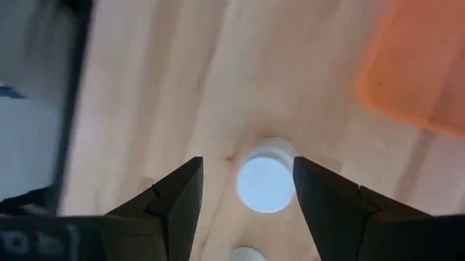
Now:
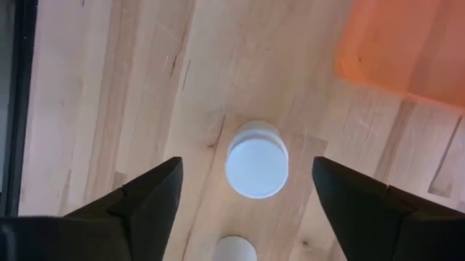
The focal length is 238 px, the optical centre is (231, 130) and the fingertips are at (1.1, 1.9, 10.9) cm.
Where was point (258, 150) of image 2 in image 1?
[266, 167]
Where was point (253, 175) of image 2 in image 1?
[260, 189]
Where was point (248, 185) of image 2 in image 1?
[258, 198]
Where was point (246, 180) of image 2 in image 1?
[254, 194]
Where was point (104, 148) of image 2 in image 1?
[135, 153]
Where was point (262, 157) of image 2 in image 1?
[270, 174]
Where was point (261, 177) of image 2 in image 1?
[268, 192]
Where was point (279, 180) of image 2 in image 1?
[285, 195]
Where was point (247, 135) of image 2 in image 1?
[261, 151]
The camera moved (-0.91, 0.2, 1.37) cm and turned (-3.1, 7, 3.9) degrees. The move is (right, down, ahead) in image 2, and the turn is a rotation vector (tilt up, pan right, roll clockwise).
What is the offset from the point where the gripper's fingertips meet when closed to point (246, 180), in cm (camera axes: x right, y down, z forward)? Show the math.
Match in image 1: (254, 194)
Lens distortion: small
Without the rotation = (254, 194) rotated by (3.1, -7, -3.9) degrees = (229, 179)
Parallax in x = 229 - 246 = -17 px
Pixels from centre = 229 - 231 = -2 px
Depth = (focal length · move right - pixels from centre · move ahead) / parallax = (238 · (-0.91) - (-2) · 1.37) / (-17) = (-216.58 - (-2.74)) / (-17) = -213.84 / (-17) = 12.6 cm
Right of the camera = (x - centre x) · depth / focal length = (246 - 231) · 12.6 / 238 = 0.8 cm
Down from the camera = (y - centre y) · depth / focal length = (180 - 130) · 12.6 / 238 = 2.6 cm
From the fingertips = (right, down, depth) - fingertips = (0.8, 2.6, 12.6) - (1.1, 1.9, 10.9) = (-0.3, 0.7, 1.7) cm
If I closed now, would that point be between the fingertips? maybe
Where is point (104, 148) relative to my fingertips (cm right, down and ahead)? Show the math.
Match in image 1: (135, 153)
Lens distortion: small
Without the rotation = (135, 153) rotated by (3.1, -7, -3.9) degrees = (101, 149)
Parallax in x = 101 - 104 = -3 px, too small to triangulate
Estimated depth ≈ 22.2 cm
Right of the camera ≈ -12.0 cm
Down from the camera ≈ 1.7 cm
From the fingertips = (right, down, depth) - fingertips = (-12.0, 1.7, 22.2) - (1.1, 1.9, 10.9) = (-13.1, -0.2, 11.3) cm
If I closed now, would that point be between the fingertips? no
